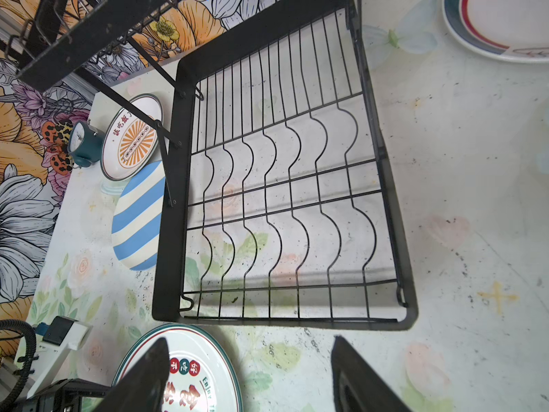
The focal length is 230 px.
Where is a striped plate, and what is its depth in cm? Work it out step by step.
Location: (136, 222)
Opposite edges: (131, 269), (142, 168)
Size in the image = sqrt((142 - 131)^2 + (269 - 168)^2) = 102 px
Actual size ≈ 19.3 cm
Distance from the camera = focal length * actual size / size in the image = 230 * 19.3 / 102 = 43.5 cm
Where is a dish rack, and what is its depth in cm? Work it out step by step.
Location: (282, 230)
Opposite edges: (215, 38), (215, 324)
Size in the image = 324 - 38 = 286 px
Actual size ≈ 41.7 cm
Distance from the camera = focal length * actual size / size in the image = 230 * 41.7 / 286 = 33.5 cm
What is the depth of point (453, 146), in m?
0.251
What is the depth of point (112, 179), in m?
0.503
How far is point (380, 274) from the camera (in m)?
0.252
